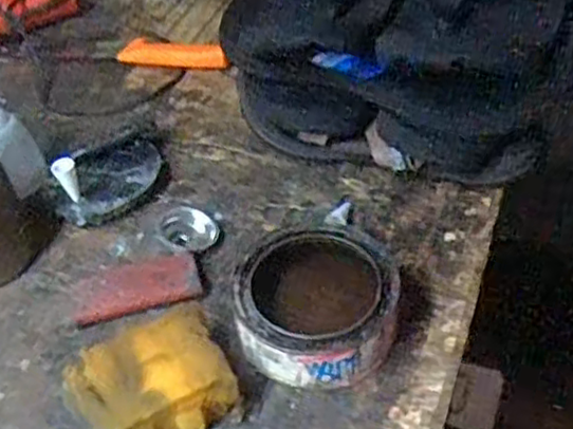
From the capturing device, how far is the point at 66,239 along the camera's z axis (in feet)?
1.85

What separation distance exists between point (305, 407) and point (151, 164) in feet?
0.82

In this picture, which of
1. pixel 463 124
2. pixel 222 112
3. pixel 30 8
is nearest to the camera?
pixel 463 124

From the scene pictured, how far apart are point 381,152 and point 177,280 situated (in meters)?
0.18

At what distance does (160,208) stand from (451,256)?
22.8cm

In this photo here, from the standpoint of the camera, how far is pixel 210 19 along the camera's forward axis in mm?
784

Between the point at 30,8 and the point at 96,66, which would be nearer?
the point at 96,66

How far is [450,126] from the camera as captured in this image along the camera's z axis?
21.80 inches

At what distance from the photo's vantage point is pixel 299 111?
575 millimetres

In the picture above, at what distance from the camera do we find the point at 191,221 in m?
0.56

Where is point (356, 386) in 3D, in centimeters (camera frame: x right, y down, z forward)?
(4.4, 10.8, 45.5)

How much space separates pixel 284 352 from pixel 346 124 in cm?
20.9

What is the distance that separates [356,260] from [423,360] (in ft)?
0.26

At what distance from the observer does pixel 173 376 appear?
1.381 feet

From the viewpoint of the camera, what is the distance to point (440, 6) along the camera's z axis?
1.748 ft

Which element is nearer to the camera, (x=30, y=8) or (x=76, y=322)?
(x=76, y=322)

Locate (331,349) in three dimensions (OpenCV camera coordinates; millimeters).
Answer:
(27, 80, 430)

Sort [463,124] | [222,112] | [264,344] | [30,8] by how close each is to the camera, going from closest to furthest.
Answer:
[264,344]
[463,124]
[222,112]
[30,8]

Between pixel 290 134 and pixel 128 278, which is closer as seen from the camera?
pixel 128 278

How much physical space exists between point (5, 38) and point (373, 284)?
19.50 inches

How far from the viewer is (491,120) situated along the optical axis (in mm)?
543

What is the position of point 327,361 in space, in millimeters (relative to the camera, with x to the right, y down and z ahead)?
(24, 88, 433)

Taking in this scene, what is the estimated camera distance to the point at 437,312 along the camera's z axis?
49.5cm
